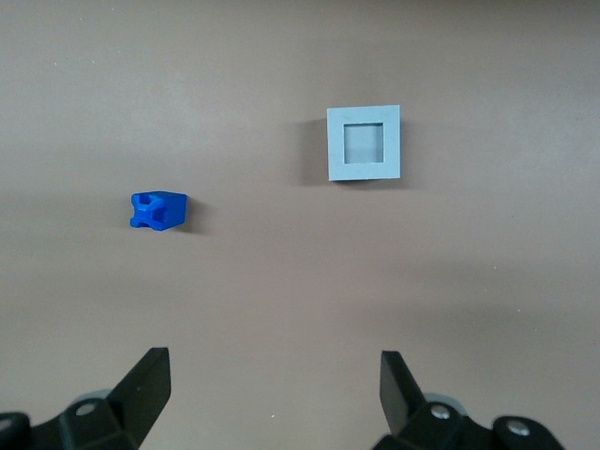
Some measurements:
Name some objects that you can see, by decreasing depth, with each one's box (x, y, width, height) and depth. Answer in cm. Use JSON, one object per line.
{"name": "blue plastic block", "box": [130, 191, 58, 40], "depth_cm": 47.1}
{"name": "blue plastic block", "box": [327, 105, 73, 76], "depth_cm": 46.2}

